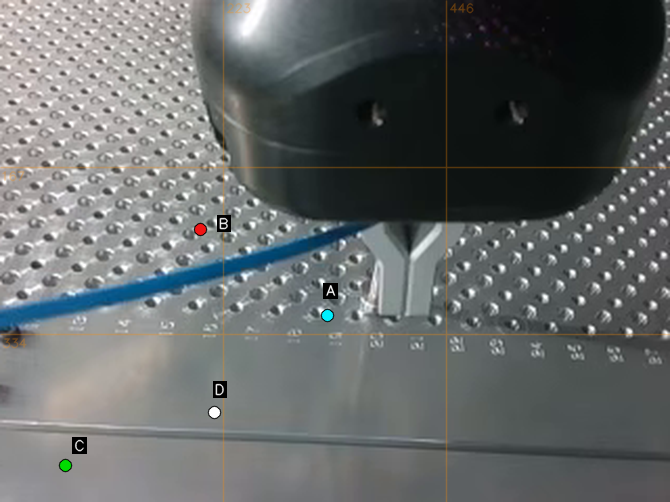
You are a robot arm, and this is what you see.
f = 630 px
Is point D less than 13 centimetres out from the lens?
no
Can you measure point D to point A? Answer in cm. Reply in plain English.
Around 7.5 centimetres.
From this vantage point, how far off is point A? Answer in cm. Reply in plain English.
Depth: 31.6 centimetres.
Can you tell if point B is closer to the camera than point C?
no
